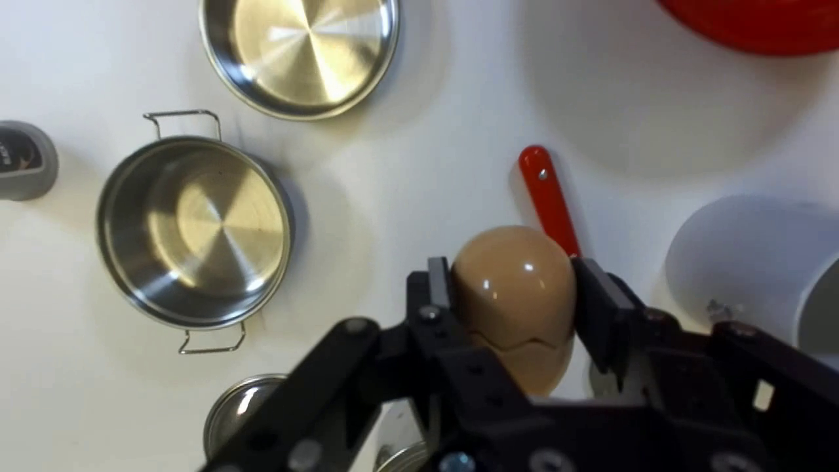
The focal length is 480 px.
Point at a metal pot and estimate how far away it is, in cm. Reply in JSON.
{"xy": [193, 215], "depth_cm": 28.8}
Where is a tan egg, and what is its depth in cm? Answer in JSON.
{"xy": [514, 279], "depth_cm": 14.8}
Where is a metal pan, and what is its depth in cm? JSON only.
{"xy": [298, 53], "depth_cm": 26.7}
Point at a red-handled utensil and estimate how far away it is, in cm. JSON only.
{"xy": [534, 158], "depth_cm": 26.2}
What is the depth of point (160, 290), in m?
0.274
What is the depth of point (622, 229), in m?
0.286
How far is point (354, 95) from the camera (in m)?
0.262
